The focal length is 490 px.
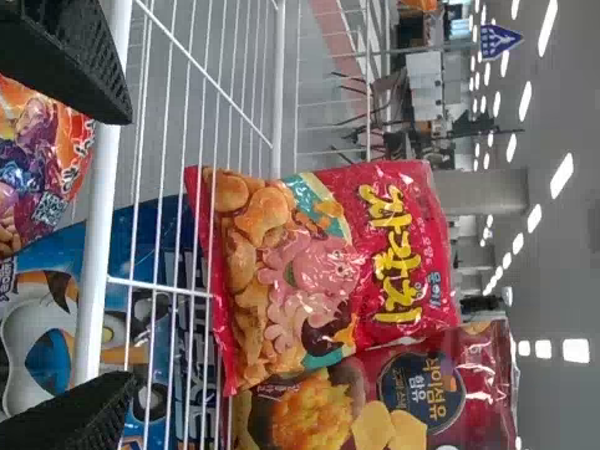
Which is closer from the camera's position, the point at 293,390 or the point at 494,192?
the point at 293,390

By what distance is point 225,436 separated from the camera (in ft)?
1.29

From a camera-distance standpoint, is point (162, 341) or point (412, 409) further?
point (162, 341)

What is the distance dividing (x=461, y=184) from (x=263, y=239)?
6150mm

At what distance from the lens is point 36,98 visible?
17.90 inches

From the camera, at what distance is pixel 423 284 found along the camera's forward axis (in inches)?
16.40

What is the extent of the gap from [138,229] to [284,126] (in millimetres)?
197

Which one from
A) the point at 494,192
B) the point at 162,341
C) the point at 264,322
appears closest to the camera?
the point at 264,322

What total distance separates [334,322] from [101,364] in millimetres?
206

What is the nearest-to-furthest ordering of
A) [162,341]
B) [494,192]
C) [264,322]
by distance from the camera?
[264,322] → [162,341] → [494,192]

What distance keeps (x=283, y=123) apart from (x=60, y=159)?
0.745 ft

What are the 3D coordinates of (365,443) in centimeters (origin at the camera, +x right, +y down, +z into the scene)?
(4.9, 16.5, 36.0)

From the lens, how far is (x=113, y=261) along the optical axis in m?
0.42

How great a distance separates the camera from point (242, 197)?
382 mm

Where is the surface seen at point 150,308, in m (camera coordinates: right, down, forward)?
(-0.129, 0.073, 0.429)

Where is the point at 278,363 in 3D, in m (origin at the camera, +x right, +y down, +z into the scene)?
(-0.016, 0.105, 0.366)

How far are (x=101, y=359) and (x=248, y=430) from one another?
0.14 m

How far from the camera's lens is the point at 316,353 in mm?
377

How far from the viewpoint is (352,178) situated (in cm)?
43.4

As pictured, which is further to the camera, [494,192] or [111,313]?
[494,192]

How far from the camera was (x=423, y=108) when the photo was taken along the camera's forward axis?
250.17 inches

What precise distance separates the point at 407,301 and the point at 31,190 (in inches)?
14.30

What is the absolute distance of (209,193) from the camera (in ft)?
1.26
